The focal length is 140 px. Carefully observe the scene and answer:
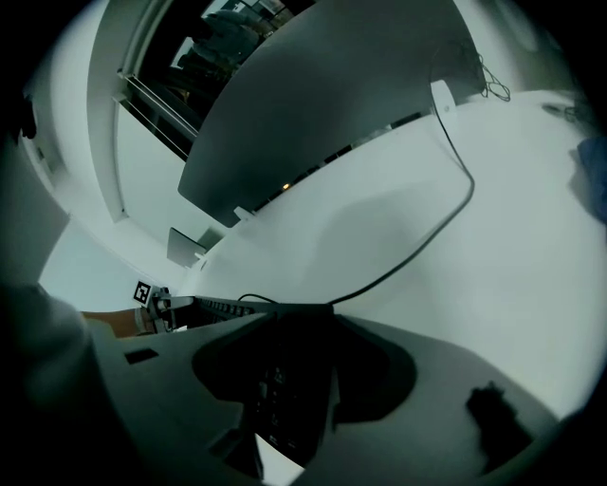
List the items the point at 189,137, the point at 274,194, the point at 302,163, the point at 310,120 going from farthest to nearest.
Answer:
1. the point at 189,137
2. the point at 274,194
3. the point at 302,163
4. the point at 310,120

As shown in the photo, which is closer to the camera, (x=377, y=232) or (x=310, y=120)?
(x=377, y=232)

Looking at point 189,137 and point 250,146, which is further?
point 189,137

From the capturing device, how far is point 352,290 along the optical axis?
11.6cm

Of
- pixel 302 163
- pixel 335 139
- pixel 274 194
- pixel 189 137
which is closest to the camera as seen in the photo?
pixel 335 139

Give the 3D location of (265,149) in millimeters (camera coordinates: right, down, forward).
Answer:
(-87, -195, 265)

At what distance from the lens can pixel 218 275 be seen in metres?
0.369

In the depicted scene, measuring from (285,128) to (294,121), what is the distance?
0.022m

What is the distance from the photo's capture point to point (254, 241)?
31.5 centimetres

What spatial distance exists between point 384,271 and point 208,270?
616 mm

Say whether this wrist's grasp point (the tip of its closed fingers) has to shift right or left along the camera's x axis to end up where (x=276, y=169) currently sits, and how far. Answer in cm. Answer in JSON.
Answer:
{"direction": "left", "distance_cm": 6.1}

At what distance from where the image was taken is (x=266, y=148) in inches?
10.36

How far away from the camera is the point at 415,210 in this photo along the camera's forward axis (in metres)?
0.113

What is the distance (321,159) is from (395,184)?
0.611 ft

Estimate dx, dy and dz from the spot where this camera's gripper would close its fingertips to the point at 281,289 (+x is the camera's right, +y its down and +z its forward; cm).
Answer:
(-2.4, 0.7, 6.6)

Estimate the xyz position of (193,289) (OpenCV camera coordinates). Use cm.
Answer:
(-54.4, 22.6, 56.4)

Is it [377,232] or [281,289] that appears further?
[281,289]

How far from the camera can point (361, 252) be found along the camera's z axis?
130mm

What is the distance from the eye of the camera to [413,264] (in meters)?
0.094

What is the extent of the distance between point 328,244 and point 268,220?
207mm

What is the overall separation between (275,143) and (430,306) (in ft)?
1.096

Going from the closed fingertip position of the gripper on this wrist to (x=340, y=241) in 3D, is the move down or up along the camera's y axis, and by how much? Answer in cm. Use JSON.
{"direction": "up", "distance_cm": 5.3}

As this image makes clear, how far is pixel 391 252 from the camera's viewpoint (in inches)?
4.35

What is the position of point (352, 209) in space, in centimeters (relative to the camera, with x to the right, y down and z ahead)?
(5.7, -4.0, 16.9)

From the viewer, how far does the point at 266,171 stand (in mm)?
310

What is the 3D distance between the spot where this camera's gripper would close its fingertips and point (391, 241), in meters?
0.098

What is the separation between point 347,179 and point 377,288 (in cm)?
17.3
